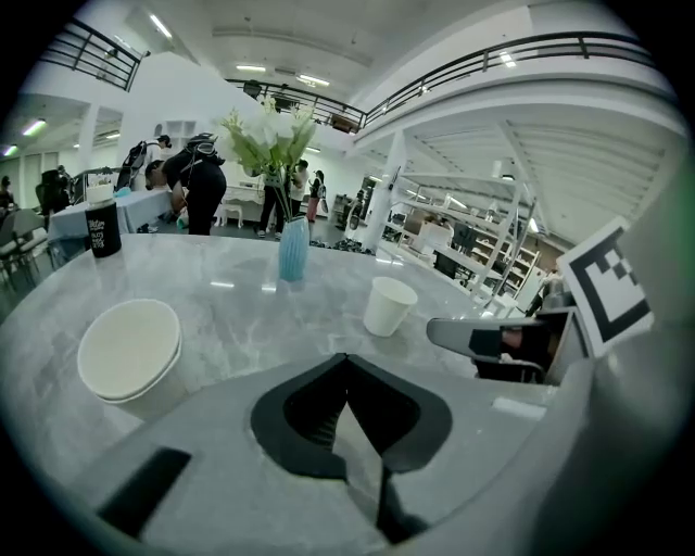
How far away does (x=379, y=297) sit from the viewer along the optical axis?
223 mm

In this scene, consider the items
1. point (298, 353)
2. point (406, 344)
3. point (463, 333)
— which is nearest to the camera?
point (463, 333)

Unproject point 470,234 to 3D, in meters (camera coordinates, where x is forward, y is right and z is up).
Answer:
(4.101, 3.602, 1.154)

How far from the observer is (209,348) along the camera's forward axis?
5.61 inches

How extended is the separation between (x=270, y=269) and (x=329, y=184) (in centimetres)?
515.3

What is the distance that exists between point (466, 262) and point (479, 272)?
23.3cm

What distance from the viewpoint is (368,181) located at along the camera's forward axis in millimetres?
4756

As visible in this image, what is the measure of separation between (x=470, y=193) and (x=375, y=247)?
1761 mm

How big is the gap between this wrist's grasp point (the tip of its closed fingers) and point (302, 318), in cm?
14.7

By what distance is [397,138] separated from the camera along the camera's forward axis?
2284 millimetres

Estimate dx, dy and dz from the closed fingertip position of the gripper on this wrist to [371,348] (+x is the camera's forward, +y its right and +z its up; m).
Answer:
(0.108, 0.026, -0.052)

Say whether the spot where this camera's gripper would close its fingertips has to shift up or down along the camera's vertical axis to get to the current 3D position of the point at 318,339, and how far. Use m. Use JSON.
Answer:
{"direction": "down", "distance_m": 0.035}

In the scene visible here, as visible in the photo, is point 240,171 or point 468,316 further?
point 240,171

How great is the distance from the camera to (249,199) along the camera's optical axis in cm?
248.0

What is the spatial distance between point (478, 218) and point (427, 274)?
4.111 feet

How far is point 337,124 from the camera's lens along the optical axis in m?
3.602

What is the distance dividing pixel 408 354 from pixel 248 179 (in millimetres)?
3447

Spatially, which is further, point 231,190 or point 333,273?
point 231,190

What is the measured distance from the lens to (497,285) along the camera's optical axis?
148.0 centimetres

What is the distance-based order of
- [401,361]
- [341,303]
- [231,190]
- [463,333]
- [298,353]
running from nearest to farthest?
[463,333], [298,353], [401,361], [341,303], [231,190]

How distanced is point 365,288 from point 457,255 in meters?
1.801

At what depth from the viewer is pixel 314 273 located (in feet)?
1.227

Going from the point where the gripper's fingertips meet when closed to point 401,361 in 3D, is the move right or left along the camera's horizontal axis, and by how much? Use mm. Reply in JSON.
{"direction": "right", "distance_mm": 66}

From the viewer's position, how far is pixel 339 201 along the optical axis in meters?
4.712

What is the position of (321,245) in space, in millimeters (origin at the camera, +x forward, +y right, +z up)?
(2367, -380, 401)

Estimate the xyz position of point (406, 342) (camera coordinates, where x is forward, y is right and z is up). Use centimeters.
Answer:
(24.4, 9.4, -11.1)

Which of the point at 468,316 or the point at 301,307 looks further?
the point at 468,316
